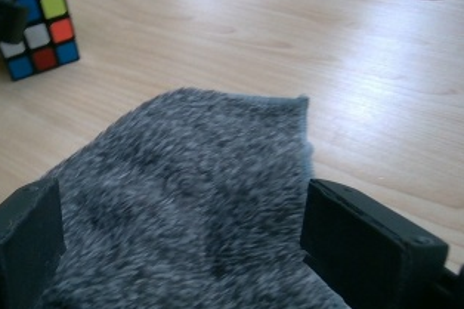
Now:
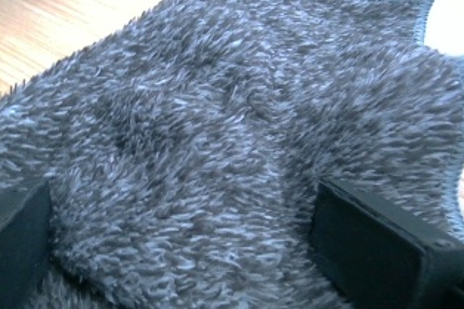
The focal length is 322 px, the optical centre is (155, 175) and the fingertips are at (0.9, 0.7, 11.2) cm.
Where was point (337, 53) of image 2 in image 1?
[245, 145]
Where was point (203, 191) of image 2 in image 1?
[144, 250]
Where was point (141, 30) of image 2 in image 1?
[106, 141]
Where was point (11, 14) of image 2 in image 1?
[14, 121]
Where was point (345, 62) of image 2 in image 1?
[249, 151]
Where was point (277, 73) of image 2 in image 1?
[202, 162]
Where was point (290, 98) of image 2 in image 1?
[212, 179]
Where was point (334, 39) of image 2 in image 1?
[244, 133]
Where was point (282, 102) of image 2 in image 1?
[207, 183]
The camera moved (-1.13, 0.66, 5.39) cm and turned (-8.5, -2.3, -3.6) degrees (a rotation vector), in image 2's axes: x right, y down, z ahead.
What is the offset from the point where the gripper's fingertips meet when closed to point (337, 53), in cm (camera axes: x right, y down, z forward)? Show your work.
Same point in image 1: (245, 145)
Lens distortion: small
With the camera's turn undone = (245, 145) rotated by (8.5, 2.3, 3.6) degrees = (265, 102)
Disparity in x = 265 - 337 = -72 px
Pixels from centre = 265 - 155 = 110 px
Depth = (focal length × move right - pixels from centre × move ahead) / disparity = (322 × (-1.13) - 110 × 5.39) / (-72) = (-363.86 - 592.9) / (-72) = -956.76 / (-72) = 13.3 cm
Right of the camera = (x - centre x) × depth / focal length = (337 - 155) × 13.3 / 322 = 7.5 cm
Down from the camera = (y - centre y) × depth / focal length = (53 - 175) × 13.3 / 322 = -5.0 cm
From the fingertips = (right, down, depth) - fingertips = (7.5, -5.0, 13.3) - (0.9, 0.7, 11.2) = (6.6, -5.7, 2.1) cm
Between the fingers? no
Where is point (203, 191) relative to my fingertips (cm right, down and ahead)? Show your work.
Same point in image 1: (144, 250)
Lens distortion: small
With the camera's turn undone = (144, 250) rotated by (8.5, 2.3, 3.6) degrees = (154, 201)
Disparity in x = 154 - 203 = -49 px
Pixels from centre = 154 - 155 = -1 px
Depth = (focal length × move right - pixels from centre × move ahead) / disparity = (322 × (-1.13) - (-1) × 5.39) / (-49) = (-363.86 - (-5.39)) / (-49) = -358.47 / (-49) = 7.3 cm
Right of the camera = (x - centre x) × depth / focal length = (203 - 155) × 7.3 / 322 = 1.1 cm
Down from the camera = (y - centre y) × depth / focal length = (191 - 175) × 7.3 / 322 = 0.4 cm
From the fingertips = (right, down, depth) - fingertips = (1.1, 0.4, 7.3) - (0.9, 0.7, 11.2) = (0.2, -0.3, -3.9) cm
Between the fingers? maybe
